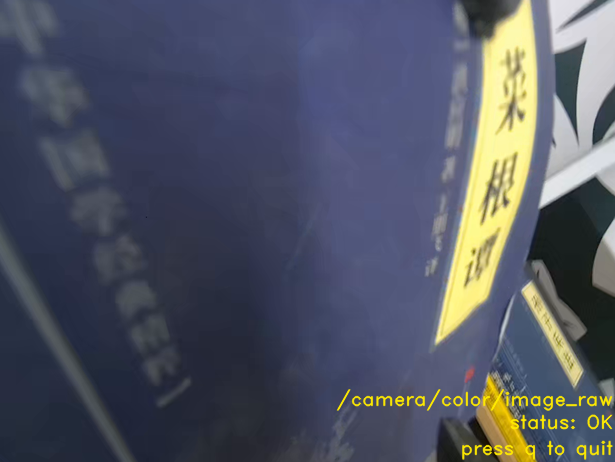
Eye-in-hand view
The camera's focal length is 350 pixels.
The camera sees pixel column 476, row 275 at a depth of 10.6 centimeters.
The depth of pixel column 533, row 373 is 27.2 centimeters.
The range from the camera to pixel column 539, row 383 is 27.2 centimeters.
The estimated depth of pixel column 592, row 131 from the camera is 41.6 centimeters.
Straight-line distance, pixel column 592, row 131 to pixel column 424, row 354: 47.3 centimeters.
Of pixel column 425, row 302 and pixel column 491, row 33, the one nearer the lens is pixel column 491, row 33.
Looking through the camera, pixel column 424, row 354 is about 10.1 centimeters away.
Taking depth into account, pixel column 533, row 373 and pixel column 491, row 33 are 29.0 centimeters apart.
